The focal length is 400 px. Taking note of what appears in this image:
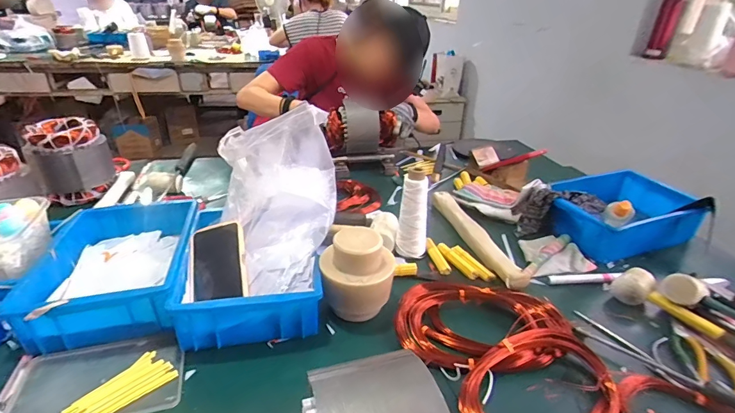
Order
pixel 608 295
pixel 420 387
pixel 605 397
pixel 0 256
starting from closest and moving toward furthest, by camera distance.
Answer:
pixel 420 387, pixel 605 397, pixel 0 256, pixel 608 295

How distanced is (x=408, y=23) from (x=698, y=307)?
3.254 feet

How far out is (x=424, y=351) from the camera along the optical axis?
54.7 cm

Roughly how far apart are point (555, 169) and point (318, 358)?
1.09 metres

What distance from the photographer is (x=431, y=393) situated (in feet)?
0.92

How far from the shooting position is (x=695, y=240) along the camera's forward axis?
86.2cm

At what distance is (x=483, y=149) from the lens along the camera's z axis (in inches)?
47.76

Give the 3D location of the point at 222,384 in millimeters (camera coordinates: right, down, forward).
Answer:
(-184, 226, 501)

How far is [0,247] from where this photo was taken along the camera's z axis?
555 millimetres

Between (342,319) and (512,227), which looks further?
(512,227)

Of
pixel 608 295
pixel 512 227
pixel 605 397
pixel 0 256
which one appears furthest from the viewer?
pixel 512 227

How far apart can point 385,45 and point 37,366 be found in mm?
1164

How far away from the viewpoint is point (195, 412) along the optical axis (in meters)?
0.46

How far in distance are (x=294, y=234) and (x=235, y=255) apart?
9.4 centimetres

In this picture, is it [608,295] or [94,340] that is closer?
[94,340]

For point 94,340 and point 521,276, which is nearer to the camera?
point 94,340

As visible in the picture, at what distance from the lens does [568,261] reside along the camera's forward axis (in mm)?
760

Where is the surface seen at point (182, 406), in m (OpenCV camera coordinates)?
(-0.220, 0.238, 0.472)

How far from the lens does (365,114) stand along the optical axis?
3.455 feet

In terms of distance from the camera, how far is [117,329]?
0.54m

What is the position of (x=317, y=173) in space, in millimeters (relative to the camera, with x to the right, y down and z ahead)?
(-85, -56, 672)

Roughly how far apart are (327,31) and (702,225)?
2.35m

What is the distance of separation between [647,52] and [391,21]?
1106 millimetres
